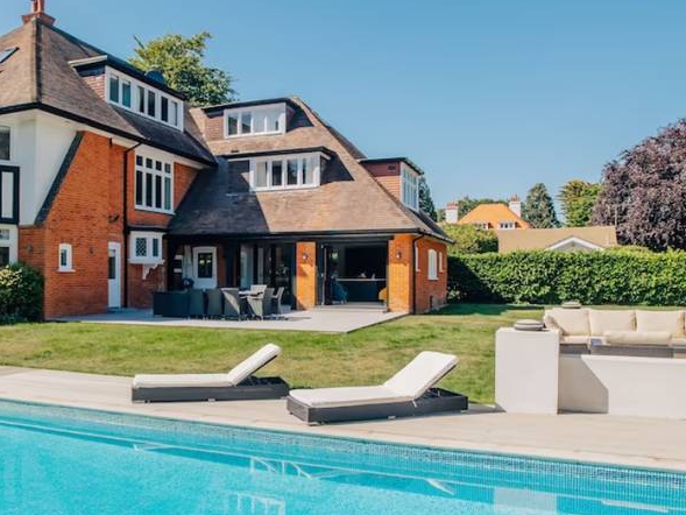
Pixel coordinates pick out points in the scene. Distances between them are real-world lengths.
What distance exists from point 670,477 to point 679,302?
2415 centimetres

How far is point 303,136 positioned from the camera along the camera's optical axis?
25.8 metres

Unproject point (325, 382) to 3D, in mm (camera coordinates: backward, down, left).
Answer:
(-9916, 2052, 308)

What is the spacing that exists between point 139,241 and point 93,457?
16.2m

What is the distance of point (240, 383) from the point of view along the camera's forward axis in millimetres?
8515

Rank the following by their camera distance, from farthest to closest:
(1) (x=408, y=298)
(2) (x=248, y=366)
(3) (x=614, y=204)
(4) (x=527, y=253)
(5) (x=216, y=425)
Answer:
(3) (x=614, y=204) > (4) (x=527, y=253) > (1) (x=408, y=298) > (2) (x=248, y=366) > (5) (x=216, y=425)

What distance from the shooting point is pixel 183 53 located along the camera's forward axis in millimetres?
43033

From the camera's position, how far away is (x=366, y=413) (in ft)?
24.3

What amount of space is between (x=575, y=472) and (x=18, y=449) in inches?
241

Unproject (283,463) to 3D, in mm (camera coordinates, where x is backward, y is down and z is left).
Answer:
(-6515, 2238, 657)

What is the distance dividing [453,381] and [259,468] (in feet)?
15.0

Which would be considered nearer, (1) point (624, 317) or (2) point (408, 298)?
(1) point (624, 317)

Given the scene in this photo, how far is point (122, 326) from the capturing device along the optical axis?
1552 centimetres

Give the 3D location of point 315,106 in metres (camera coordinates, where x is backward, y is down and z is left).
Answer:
(-28.41, -6.98, 1.38)

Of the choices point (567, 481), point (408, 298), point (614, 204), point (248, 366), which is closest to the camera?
point (567, 481)

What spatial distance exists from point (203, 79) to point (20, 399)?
38.4 metres

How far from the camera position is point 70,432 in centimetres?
743

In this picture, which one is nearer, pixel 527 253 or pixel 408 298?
pixel 408 298

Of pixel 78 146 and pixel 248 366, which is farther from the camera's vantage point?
pixel 78 146

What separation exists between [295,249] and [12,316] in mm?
10541

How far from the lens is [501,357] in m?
8.03

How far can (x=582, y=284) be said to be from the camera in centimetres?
2797

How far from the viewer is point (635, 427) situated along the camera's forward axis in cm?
729
